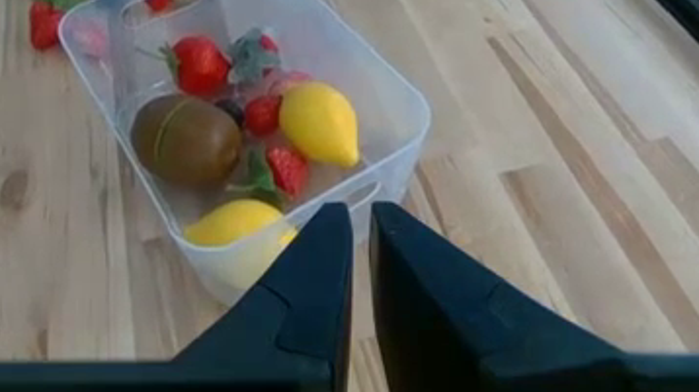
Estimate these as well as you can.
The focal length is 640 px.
If I drag the yellow lemon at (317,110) straight away from the brown oval toy, which way does it move in the image, left or right?
right

A vertical partition drawn in the image halfway between the yellow lemon and the brown oval toy splits the picture in two. Which part holds the brown oval toy: left or right?
left

